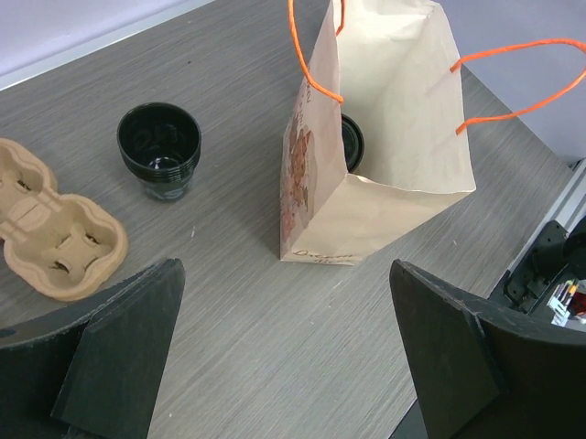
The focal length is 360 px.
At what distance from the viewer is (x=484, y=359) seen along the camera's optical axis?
0.078 metres

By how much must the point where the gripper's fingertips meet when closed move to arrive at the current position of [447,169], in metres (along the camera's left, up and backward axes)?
(-0.143, 0.065, -0.177)

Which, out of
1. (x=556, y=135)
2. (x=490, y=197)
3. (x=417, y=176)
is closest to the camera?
(x=417, y=176)

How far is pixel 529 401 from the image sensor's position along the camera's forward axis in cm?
6.4

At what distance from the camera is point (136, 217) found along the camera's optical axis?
1.584 feet

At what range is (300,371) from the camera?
1.532ft

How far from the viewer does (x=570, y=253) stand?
531 millimetres

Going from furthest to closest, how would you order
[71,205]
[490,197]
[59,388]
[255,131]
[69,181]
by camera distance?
1. [490,197]
2. [255,131]
3. [69,181]
4. [71,205]
5. [59,388]

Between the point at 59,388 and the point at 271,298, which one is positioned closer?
the point at 59,388

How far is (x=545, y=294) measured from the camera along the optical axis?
59.6 centimetres

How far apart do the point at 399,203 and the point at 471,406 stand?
24.1cm

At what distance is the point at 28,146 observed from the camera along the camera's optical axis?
479 mm

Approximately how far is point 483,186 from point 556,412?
2.230 ft

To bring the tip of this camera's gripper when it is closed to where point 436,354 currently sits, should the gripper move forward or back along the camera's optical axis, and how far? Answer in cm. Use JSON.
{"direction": "back", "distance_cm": 4.6}

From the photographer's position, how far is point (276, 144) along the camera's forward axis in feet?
1.892

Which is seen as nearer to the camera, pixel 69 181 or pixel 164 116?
pixel 164 116

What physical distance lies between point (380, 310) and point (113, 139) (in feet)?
1.500

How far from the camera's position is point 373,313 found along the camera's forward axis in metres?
0.520

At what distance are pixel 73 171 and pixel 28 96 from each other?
0.135 m

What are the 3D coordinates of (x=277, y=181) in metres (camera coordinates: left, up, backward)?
(0.025, 0.061, -0.553)

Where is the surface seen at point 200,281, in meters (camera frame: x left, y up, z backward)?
(0.124, -0.079, -0.475)

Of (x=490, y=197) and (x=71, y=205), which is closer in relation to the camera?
(x=71, y=205)

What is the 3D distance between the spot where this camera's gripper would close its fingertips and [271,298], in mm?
353

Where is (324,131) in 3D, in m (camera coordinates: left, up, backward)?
(-0.027, 0.079, -0.317)

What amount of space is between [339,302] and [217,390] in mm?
198

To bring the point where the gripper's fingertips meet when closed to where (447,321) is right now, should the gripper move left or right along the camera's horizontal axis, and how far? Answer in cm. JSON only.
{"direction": "right", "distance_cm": 4.5}

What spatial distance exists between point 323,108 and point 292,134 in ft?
0.451
